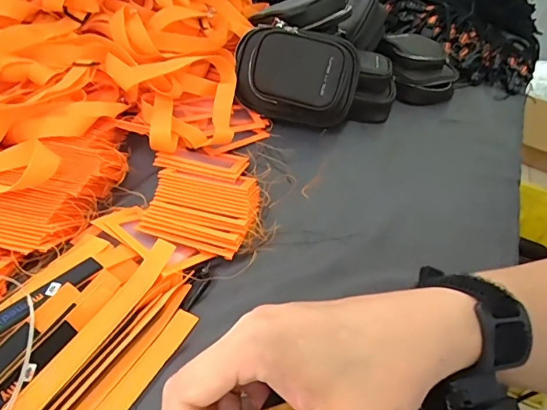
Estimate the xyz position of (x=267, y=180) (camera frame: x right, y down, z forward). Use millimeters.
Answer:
(-8, -30, 533)

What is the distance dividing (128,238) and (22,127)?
20.7 centimetres

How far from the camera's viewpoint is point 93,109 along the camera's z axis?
52.1cm

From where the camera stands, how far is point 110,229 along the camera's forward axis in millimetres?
424

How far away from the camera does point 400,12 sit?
0.796m

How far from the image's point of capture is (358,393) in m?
0.174

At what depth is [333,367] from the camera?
0.582 feet

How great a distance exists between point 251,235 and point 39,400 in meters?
0.232

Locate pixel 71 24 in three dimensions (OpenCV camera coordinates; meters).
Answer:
(-0.278, -0.248, 0.586)

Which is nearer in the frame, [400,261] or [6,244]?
[6,244]

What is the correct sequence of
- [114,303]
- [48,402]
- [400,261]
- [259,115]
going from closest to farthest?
[48,402]
[114,303]
[400,261]
[259,115]

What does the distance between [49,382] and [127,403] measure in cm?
5.8

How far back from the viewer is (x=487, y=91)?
2.650ft

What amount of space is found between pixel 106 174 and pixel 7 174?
0.304ft

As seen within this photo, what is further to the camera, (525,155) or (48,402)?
(525,155)

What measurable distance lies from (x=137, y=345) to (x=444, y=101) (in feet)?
2.090

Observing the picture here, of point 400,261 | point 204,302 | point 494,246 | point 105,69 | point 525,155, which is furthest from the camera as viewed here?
point 525,155

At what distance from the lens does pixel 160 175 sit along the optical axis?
48.1cm

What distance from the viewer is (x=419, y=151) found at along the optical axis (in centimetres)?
61.8

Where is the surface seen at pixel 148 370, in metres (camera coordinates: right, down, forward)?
(-0.100, 0.132, 0.339)

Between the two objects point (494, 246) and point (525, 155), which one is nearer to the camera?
point (494, 246)

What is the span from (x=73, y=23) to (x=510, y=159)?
65.8 cm

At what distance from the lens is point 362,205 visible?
501 mm
